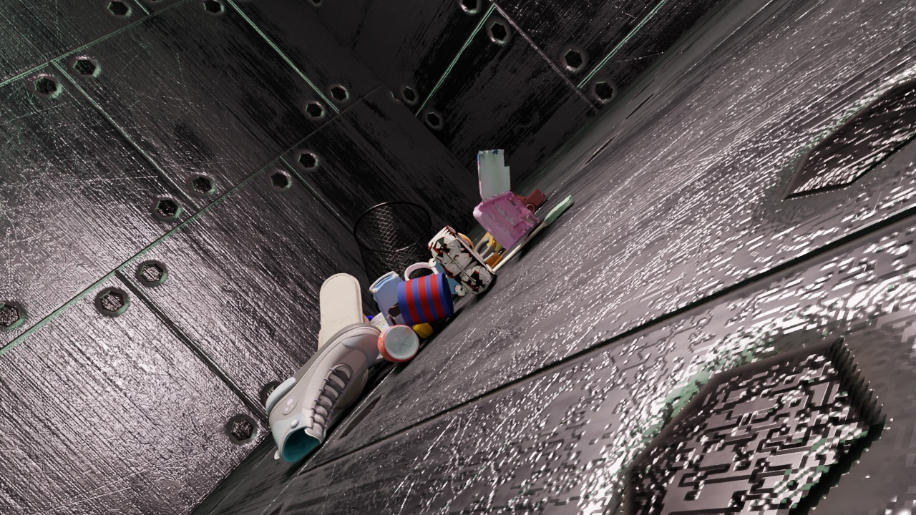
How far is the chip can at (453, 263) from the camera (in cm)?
133.3
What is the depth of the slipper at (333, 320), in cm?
127.3
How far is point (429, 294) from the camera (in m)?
1.05
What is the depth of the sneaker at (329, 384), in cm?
112.1
